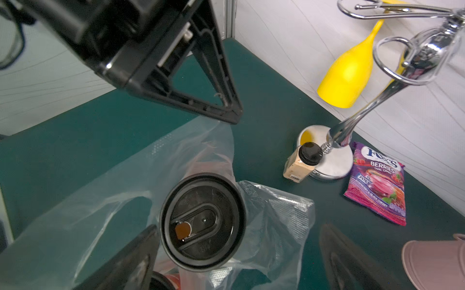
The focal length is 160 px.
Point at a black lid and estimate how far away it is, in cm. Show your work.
Position in the image: (310, 153)
Opposite edges: (303, 162), (317, 144)
Span in pixels = √((317 − 303)² + (162 − 144)²) = 23 px
Real span ≈ 4.4 cm
Distance = focal length × real span ÷ span in pixels = 160 × 4.4 ÷ 23 = 30.6 cm
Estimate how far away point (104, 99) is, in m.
0.451
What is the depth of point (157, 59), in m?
0.079
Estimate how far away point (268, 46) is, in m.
0.563
